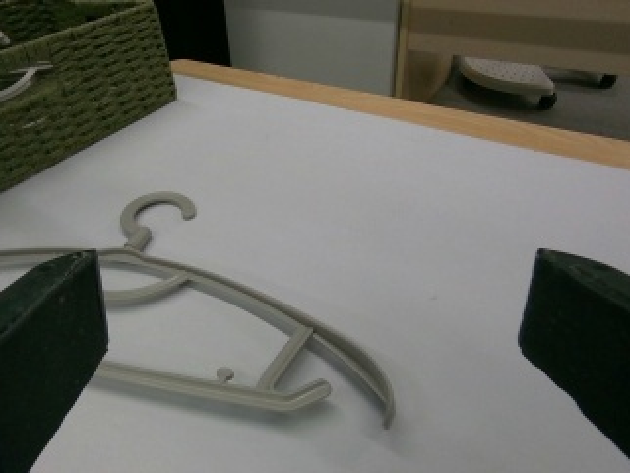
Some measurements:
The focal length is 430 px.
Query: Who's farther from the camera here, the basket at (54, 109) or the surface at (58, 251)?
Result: basket at (54, 109)
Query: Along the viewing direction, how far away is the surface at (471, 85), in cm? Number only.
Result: 194.5
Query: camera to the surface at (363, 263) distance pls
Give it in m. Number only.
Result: 0.316
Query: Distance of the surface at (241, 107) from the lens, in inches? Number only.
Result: 20.7
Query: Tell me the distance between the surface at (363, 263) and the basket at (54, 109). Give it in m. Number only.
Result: 0.360
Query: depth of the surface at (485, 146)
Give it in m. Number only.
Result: 0.430
